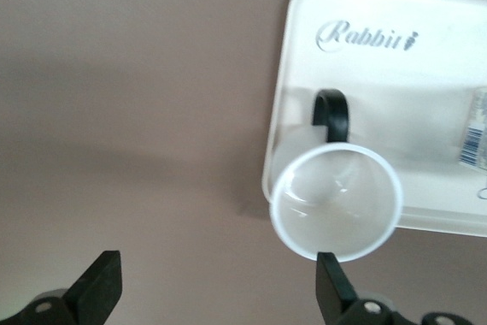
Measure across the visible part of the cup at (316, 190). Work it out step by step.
Actual size ≈ 8.9 cm
Edge pixels: (271, 221), (373, 152)
Size in pixels = sqrt((373 - 271)^2 + (221 - 152)^2) = 123 px
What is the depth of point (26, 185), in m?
0.336
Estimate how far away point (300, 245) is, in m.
0.257
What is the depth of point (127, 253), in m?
0.356
